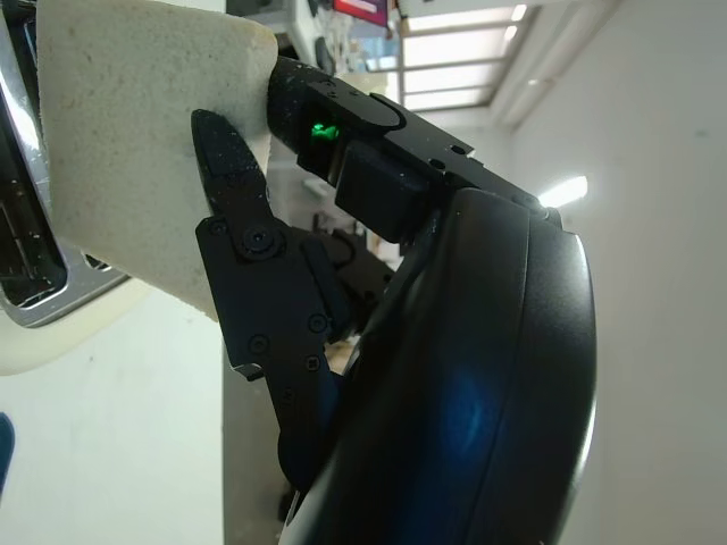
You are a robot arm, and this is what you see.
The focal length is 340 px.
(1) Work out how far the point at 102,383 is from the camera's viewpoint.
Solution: Around 33.8 cm
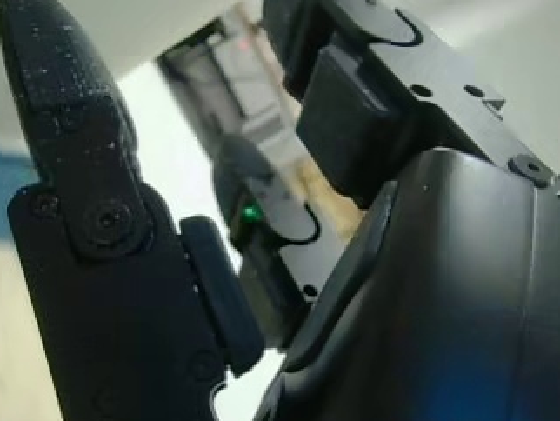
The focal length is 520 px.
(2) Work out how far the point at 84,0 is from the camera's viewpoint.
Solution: Around 24.5 cm
